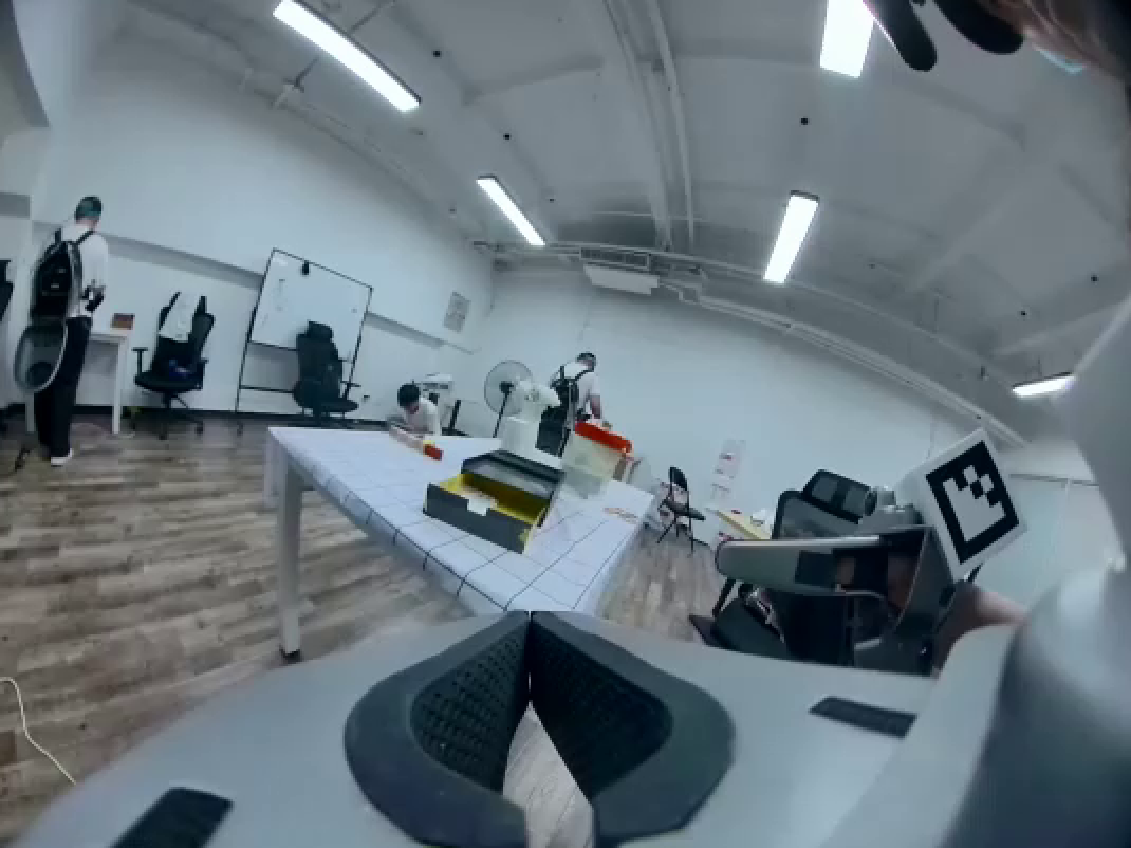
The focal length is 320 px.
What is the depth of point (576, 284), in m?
4.587
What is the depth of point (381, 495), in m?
0.550
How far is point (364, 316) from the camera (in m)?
3.403
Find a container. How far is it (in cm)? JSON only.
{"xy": [592, 457], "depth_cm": 97.3}
